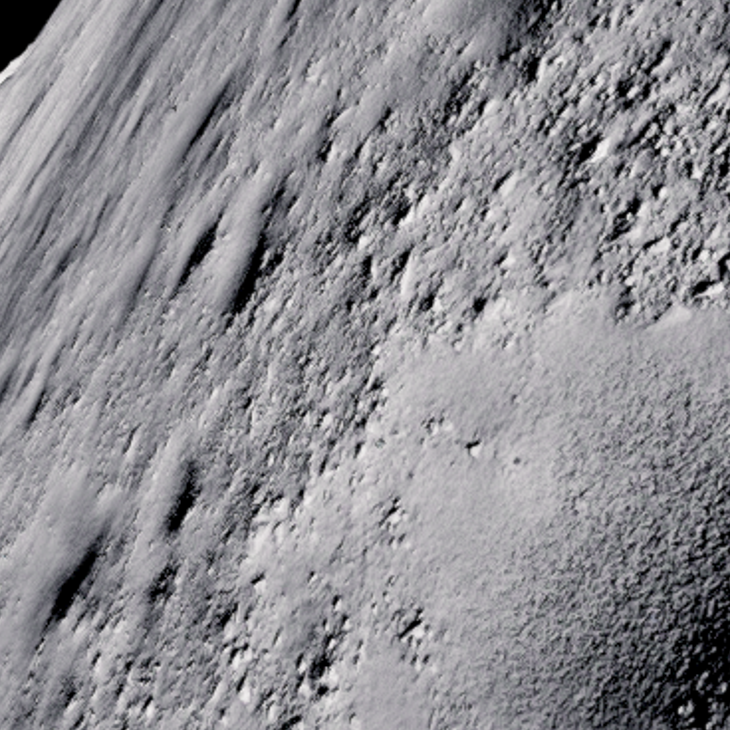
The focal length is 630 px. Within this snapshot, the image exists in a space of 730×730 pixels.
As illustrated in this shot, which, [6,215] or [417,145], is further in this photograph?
[6,215]

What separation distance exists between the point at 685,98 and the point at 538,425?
3.58ft

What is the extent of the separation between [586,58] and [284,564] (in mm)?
2248

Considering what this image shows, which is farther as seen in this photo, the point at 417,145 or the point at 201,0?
the point at 201,0

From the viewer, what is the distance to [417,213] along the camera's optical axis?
274cm

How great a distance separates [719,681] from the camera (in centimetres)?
141

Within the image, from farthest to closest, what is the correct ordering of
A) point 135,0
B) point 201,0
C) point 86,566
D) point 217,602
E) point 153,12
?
point 135,0 > point 153,12 > point 201,0 > point 86,566 > point 217,602

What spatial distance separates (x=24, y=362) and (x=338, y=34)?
613 centimetres

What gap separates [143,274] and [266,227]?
2128mm

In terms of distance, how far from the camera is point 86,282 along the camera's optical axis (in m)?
7.09

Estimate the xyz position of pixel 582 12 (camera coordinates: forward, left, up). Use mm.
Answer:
(2397, -825, 1354)

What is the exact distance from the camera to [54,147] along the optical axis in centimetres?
1529

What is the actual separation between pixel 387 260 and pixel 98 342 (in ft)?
13.2

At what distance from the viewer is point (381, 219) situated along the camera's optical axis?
2.94 metres

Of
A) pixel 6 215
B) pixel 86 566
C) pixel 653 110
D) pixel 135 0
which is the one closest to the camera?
pixel 653 110

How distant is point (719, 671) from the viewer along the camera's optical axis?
1.42 meters

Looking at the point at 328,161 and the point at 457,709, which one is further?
the point at 328,161

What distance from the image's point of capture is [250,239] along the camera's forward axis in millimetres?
4009

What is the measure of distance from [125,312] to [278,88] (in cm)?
236

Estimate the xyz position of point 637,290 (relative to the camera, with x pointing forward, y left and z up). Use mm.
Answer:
(1845, -772, 219)

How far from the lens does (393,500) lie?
227 cm

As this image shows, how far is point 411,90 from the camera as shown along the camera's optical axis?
3152 mm

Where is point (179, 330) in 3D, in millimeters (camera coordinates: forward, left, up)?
(4375, 1310, 254)
